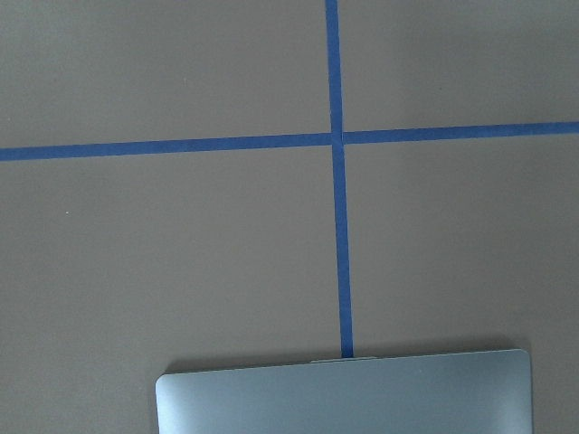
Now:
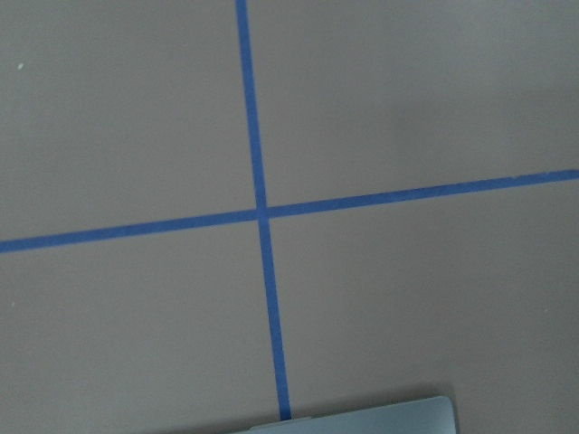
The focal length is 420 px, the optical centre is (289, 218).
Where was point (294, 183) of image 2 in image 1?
[374, 107]
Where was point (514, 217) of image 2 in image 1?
out of view
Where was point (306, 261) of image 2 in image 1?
[381, 193]
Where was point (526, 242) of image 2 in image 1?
out of view
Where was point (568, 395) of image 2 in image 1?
out of view
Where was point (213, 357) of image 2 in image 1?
[276, 287]
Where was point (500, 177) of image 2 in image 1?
out of view
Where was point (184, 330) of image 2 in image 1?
[247, 257]
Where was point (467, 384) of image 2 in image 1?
[546, 338]
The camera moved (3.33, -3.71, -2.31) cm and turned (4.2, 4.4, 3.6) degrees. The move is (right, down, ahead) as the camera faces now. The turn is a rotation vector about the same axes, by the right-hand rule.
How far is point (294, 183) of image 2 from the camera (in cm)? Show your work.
Same point in image 1: (374, 107)
Lens distortion: small
With the camera's turn undone = (374, 107) rotated by (-4.2, -4.4, -3.6) degrees = (334, 137)
Disparity in y = 137 - 183 = -46 px
Pixels from centre = 137 - 218 = -81 px
Depth = (focal length · move down - pixels from centre · move ahead) / disparity = (420 · (-3.71) - (-81) · (-2.31)) / (-46) = (-1558.2 - 187.11) / (-46) = -1745.31 / (-46) = 37.9 cm
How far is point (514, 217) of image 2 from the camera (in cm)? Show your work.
Same point in image 1: out of view, so can't triangulate
Depth ≈ 38.5 cm
